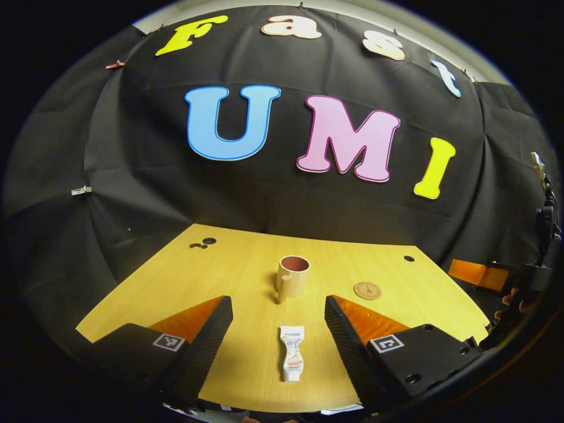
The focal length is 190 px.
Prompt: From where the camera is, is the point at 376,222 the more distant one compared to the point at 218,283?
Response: Yes

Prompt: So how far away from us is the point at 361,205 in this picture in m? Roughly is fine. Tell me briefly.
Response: It's about 0.70 metres away.

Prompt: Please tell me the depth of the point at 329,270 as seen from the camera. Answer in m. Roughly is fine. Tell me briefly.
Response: Estimated at 0.58 metres.

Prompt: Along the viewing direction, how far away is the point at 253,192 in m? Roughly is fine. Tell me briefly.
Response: About 0.70 metres from the camera.

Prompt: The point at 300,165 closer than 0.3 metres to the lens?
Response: No

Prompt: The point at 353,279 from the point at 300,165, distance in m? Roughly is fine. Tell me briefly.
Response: About 0.47 metres, straight-line.

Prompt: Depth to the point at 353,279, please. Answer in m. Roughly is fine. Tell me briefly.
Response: 0.54 metres.

